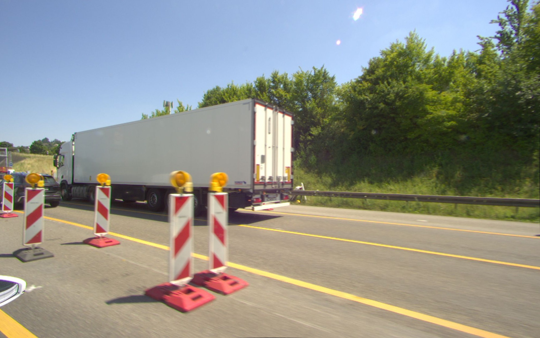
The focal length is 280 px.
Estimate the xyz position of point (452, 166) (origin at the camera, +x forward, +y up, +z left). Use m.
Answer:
(16.64, 0.43, -10.96)

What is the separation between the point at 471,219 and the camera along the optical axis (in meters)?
10.7

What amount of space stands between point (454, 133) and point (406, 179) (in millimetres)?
4352

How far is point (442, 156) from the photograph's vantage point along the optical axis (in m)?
17.2

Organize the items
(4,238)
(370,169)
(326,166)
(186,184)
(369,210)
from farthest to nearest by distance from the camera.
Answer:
(326,166), (370,169), (369,210), (186,184), (4,238)

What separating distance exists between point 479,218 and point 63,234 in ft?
46.5

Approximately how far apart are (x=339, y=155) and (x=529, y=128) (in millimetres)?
11364

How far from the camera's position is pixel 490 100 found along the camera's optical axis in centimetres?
1562

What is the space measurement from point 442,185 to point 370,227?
9.31m

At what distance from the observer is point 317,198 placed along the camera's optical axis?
1592cm

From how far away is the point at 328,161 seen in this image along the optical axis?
75.7 feet

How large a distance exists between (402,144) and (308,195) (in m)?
8.73

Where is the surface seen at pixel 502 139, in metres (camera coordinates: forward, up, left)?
(15.93, 1.91, -13.39)

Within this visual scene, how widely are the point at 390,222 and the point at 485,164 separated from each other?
33.2 feet

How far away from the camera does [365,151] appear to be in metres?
21.3

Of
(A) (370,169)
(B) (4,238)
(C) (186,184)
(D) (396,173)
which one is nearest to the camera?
(B) (4,238)

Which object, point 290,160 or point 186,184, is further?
point 186,184

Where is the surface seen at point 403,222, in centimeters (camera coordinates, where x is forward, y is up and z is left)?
(970, -162, -466)

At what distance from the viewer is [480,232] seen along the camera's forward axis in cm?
789

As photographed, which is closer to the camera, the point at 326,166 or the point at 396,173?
the point at 396,173

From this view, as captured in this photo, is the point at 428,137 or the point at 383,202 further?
the point at 428,137

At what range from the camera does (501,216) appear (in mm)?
10888

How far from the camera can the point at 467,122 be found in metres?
17.9
